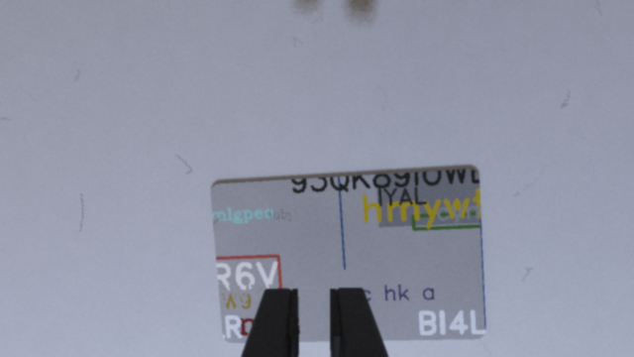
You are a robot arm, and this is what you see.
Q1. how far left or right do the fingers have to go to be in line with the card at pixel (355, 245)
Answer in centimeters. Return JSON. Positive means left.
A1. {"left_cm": -1.3}

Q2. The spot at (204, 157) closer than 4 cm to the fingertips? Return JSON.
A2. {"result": false}

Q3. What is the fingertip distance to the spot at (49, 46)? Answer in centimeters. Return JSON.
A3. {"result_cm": 13.0}

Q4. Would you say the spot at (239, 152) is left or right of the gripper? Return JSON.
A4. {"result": "left"}

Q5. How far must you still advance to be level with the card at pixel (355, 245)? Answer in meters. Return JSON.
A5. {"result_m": 0.048}

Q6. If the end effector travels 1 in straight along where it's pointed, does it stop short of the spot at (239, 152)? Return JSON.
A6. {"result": true}

